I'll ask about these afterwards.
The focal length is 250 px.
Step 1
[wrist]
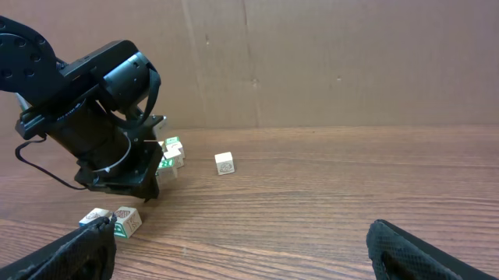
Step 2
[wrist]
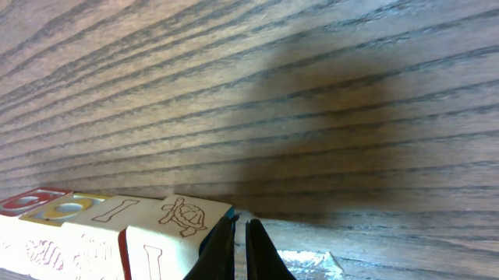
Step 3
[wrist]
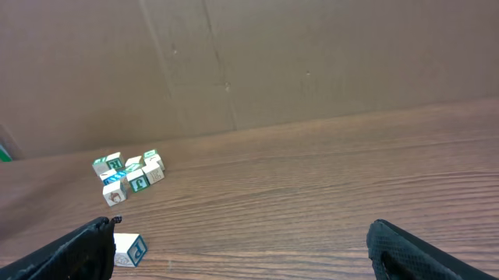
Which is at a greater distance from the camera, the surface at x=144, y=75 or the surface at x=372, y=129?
surface at x=144, y=75
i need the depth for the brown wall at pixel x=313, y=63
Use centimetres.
55.1
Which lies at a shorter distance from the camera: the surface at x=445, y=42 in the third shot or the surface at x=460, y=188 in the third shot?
surface at x=460, y=188 in the third shot
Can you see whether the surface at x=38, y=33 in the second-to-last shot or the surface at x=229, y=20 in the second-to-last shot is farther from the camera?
surface at x=38, y=33 in the second-to-last shot
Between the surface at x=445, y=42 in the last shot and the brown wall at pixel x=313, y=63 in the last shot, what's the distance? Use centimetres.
25.6
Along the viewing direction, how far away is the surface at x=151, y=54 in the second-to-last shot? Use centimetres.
10.6
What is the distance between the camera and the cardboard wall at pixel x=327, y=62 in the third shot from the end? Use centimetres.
54.6
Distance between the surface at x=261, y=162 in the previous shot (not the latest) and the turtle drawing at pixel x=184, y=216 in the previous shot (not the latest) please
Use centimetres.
3.7
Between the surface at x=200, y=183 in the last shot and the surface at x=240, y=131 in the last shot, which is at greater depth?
surface at x=240, y=131 in the last shot
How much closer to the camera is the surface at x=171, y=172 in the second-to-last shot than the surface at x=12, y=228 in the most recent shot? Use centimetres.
34.9
